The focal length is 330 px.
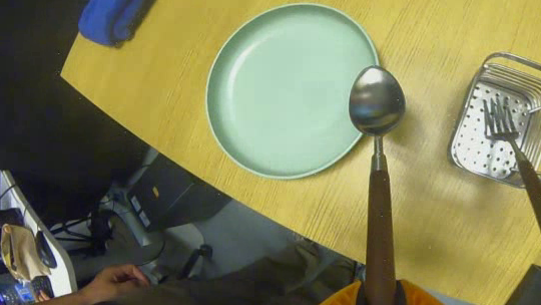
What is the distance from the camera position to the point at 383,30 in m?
0.328

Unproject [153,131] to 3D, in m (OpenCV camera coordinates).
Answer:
(-0.180, -0.035, 0.478)

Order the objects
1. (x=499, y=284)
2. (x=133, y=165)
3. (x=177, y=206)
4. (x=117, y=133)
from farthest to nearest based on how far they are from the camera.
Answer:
(x=133, y=165) → (x=117, y=133) → (x=177, y=206) → (x=499, y=284)

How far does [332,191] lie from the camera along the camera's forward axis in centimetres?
34.6

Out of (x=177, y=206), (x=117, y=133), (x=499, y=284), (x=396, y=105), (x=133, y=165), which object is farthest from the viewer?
(x=133, y=165)

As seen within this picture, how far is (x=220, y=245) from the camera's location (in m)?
1.424

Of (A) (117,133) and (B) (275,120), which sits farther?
(A) (117,133)

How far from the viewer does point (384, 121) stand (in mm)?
200

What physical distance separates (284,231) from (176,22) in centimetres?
98.8

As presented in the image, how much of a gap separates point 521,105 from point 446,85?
8.3cm

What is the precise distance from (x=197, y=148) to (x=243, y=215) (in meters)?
0.967

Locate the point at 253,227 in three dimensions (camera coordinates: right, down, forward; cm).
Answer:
(-8.0, 34.7, 133.1)

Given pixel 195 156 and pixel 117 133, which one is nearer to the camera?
pixel 195 156

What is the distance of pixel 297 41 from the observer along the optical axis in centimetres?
36.7

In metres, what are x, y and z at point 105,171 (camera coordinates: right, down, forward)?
(-0.826, 0.095, 1.470)

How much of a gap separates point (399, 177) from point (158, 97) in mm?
365

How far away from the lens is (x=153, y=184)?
109.1cm

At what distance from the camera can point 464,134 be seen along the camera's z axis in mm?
279

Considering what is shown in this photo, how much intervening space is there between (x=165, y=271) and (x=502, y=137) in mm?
1731

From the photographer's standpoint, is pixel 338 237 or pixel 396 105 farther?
pixel 338 237

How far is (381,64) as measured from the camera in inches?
12.87

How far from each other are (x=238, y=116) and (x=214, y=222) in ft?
3.720

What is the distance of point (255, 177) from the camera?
392 millimetres
